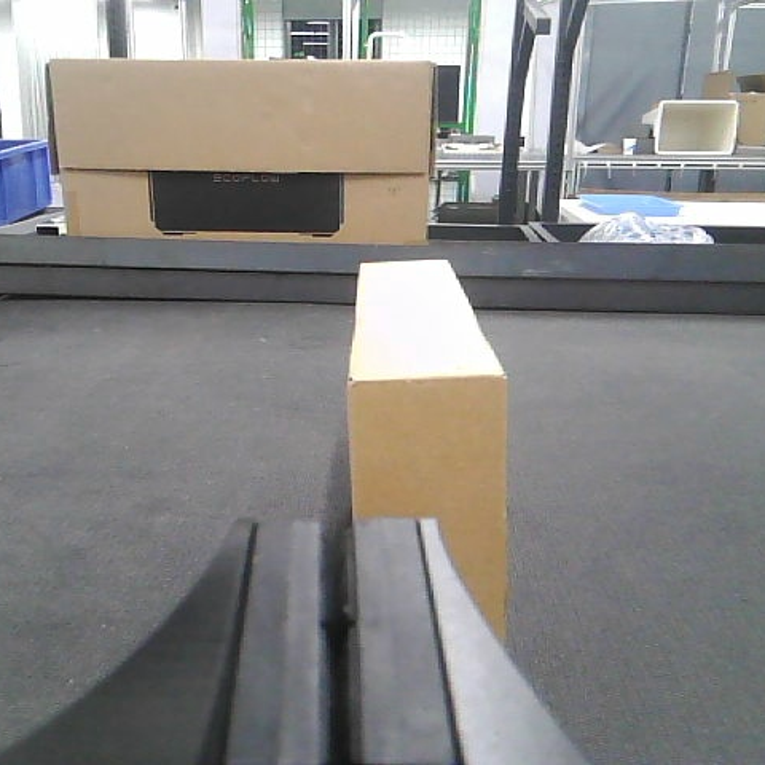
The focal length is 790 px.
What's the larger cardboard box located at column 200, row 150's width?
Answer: approx. 0.209 m
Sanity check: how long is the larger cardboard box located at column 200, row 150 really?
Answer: approx. 0.455 m
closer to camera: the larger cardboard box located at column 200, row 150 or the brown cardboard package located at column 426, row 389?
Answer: the brown cardboard package
